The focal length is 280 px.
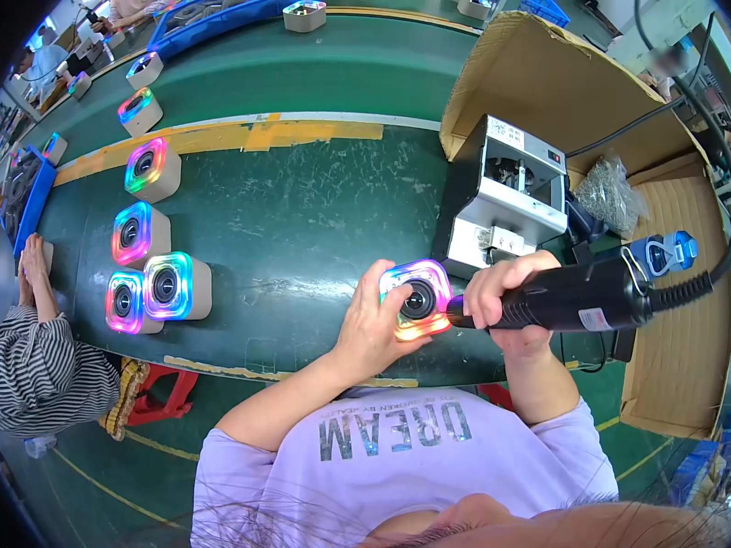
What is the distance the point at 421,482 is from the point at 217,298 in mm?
354

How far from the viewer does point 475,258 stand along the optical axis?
324mm

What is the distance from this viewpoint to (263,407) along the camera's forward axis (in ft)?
1.001

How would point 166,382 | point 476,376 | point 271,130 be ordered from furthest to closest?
point 166,382
point 271,130
point 476,376

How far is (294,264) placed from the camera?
38.9 centimetres

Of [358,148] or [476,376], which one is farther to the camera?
[358,148]

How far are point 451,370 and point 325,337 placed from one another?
7.39 inches

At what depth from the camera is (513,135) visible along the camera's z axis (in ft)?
0.915

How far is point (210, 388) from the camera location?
3.100ft

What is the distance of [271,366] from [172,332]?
0.179m

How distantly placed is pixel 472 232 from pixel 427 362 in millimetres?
190

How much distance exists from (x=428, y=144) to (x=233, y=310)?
401 mm

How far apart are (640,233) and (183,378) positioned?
1.454 metres

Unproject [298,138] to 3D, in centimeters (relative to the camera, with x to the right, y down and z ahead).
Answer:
(-11.3, -22.4, 41.8)

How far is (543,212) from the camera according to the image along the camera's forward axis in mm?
267

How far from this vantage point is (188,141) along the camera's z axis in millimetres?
404

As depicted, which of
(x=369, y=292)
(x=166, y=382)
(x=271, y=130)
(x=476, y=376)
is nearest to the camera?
(x=369, y=292)

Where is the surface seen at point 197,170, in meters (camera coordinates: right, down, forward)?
(-0.295, -0.180, 0.403)

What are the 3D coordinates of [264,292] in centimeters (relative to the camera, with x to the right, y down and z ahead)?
(-14.4, 2.5, 38.0)

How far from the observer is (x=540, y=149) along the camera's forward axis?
0.919ft

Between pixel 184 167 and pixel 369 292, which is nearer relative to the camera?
pixel 369 292

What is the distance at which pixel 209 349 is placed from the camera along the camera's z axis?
1.180 feet
